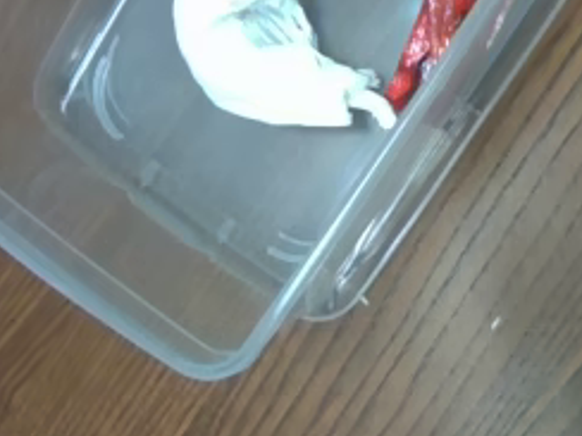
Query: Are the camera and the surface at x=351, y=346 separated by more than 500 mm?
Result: no
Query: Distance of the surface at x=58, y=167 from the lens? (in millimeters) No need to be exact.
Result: Somewhere near 375 mm.
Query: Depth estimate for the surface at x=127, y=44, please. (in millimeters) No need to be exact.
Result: The depth is 378 mm.
